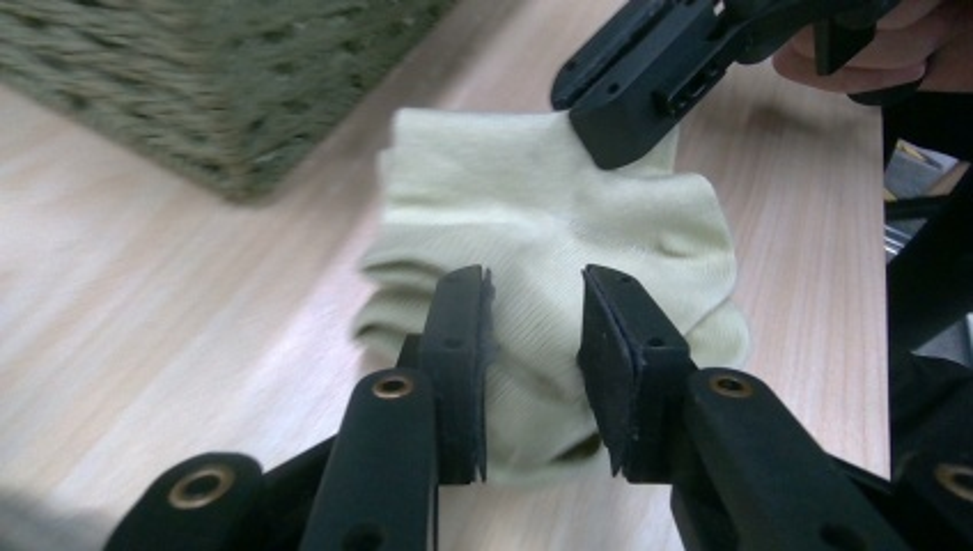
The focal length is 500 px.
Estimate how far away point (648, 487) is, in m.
0.124
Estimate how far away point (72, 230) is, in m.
0.133
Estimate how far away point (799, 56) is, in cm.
17.1
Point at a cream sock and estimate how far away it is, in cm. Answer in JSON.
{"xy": [501, 200], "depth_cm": 10.9}
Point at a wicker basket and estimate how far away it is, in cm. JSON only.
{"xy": [214, 81], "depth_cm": 11.0}
